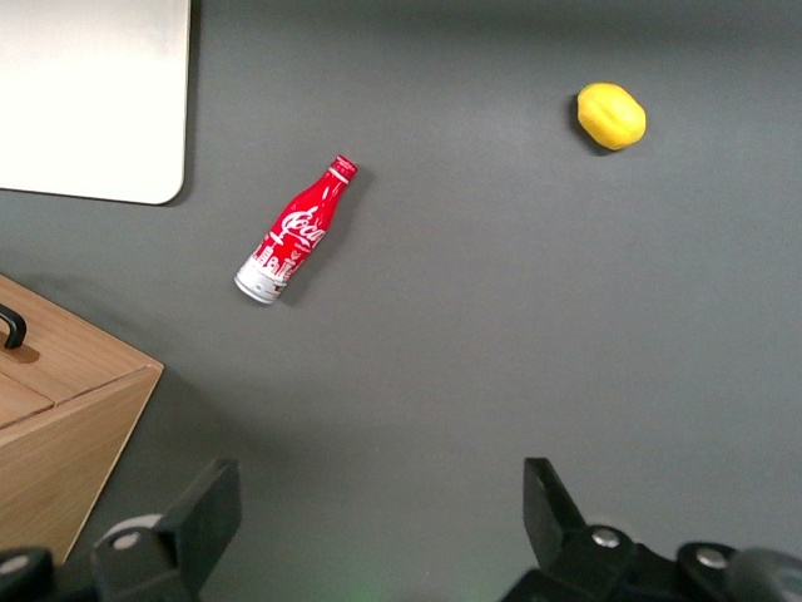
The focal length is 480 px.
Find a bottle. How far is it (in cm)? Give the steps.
Location: (298, 228)
Edges: (249, 295), (350, 160)
Span in pixels = sqrt((350 - 249)**2 + (295 - 160)**2) = 169 px
Physical span ~ 18.7 cm
Distance from the camera = focal length * physical span / span in pixels = 480 * 18.7 / 169 = 53.1 cm
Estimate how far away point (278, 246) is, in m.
0.525
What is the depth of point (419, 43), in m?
0.548
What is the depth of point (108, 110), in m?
0.567
